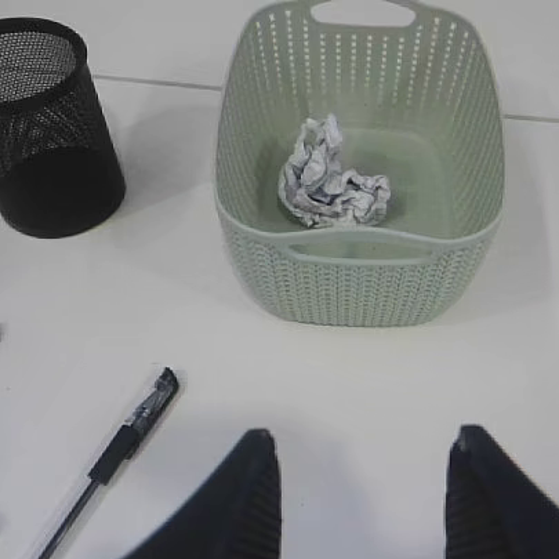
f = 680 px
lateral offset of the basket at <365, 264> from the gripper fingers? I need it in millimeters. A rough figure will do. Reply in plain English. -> Centering the tool tip on the basket at <365, 264> calls for a sideways translation of 6 mm to the right.
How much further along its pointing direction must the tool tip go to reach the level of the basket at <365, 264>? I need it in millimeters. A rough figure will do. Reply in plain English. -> The remaining forward travel before the fingers are even with the basket at <365, 264> is 208 mm.
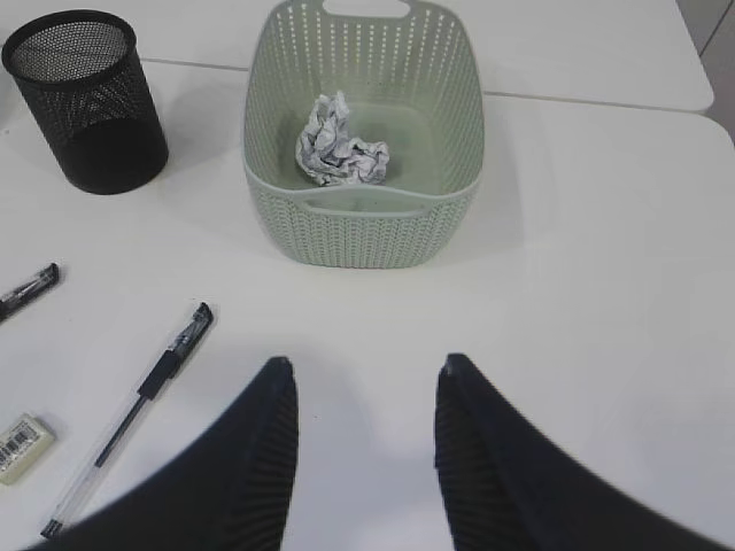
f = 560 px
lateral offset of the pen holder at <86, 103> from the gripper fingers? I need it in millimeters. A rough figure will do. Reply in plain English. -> Centering the tool tip on the pen holder calls for a sideways translation of 173 mm to the left.
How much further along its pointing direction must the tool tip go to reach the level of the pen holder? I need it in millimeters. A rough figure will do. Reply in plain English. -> The remaining forward travel before the fingers are even with the pen holder is 277 mm.
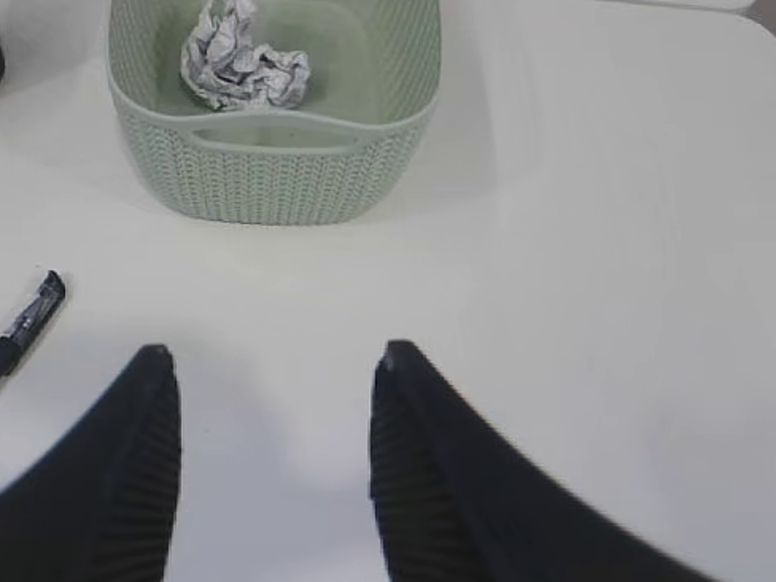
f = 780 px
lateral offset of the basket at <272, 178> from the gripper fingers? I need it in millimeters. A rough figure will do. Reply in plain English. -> Centering the tool tip on the basket at <272, 178> calls for a sideways translation of 4 mm to the right.
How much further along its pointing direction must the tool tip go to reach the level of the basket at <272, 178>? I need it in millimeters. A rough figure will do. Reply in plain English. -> The remaining forward travel before the fingers are even with the basket at <272, 178> is 223 mm.
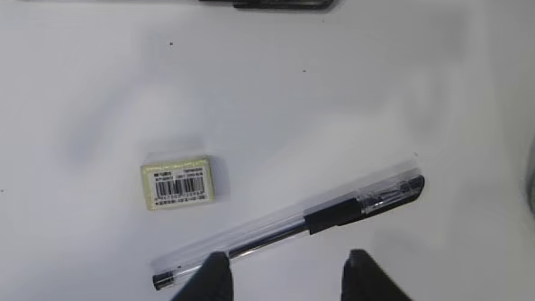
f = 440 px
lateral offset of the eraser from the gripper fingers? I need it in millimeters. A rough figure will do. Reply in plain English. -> Centering the tool tip on the eraser calls for a sideways translation of 50 mm to the left.
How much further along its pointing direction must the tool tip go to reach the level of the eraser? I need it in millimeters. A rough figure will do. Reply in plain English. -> The remaining forward travel before the fingers are even with the eraser is 92 mm.
